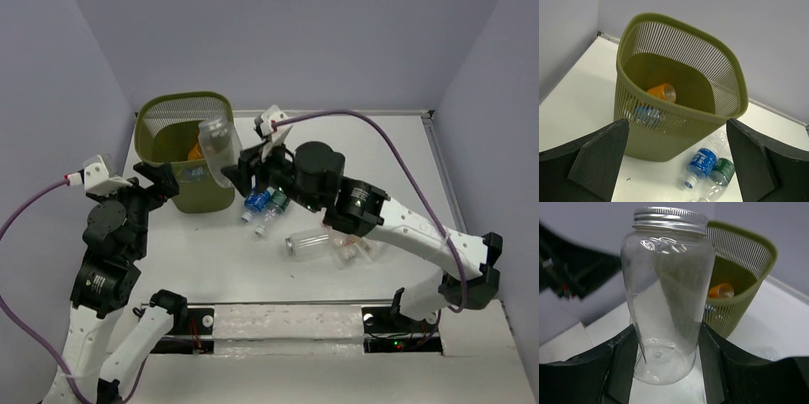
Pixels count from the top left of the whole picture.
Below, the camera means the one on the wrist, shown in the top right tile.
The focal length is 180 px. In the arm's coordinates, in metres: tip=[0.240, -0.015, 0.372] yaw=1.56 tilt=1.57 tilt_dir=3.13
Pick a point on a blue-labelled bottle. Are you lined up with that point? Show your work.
Blue-labelled bottle: at (646, 114)
Spot straight below the gripper: (618, 198)
Offset right in the picture ≈ -0.008 m, ignoring height (the point only appears right of the landing spot because of the viewpoint)
Offset up in the picture ≈ 0.081 m
Picture right, in the arm's axes = (cos(yaw), sin(yaw)) = (cos(1.56), sin(1.56)) = (0.011, 1.000)
Picture up, in the arm's axes = (-sin(yaw), cos(yaw)) = (-1.000, 0.011)
Move = offset right · picture right + offset up · picture up = -0.008 · (0.011, 1.000) + 0.081 · (-1.000, 0.011) = (-0.081, -0.007) m
Goal = tip + move = (0.240, -0.015) + (-0.081, -0.007) = (0.159, -0.022) m
Length of the move = √((-0.081)² + (-0.007)²) = 0.081 m
Lined up (within 0.02 m)? 0.081 ≥ 0.02, so no
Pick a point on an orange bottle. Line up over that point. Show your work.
Orange bottle: at (661, 91)
Spot straight below the gripper: (618, 198)
Offset right in the picture ≈ 0.045 m
Offset up in the picture ≈ 0.257 m
Picture right, in the arm's axes = (cos(yaw), sin(yaw)) = (cos(1.56), sin(1.56)) = (0.011, 1.000)
Picture up, in the arm's axes = (-sin(yaw), cos(yaw)) = (-1.000, 0.011)
Move = offset right · picture right + offset up · picture up = 0.045 · (0.011, 1.000) + 0.257 · (-1.000, 0.011) = (-0.257, 0.048) m
Goal = tip + move = (0.240, -0.015) + (-0.257, 0.048) = (-0.017, 0.033) m
Length of the move = √((-0.257)² + 0.048²) = 0.261 m
Lined up already (within 0.02 m)? 0.261 ≥ 0.02, so no
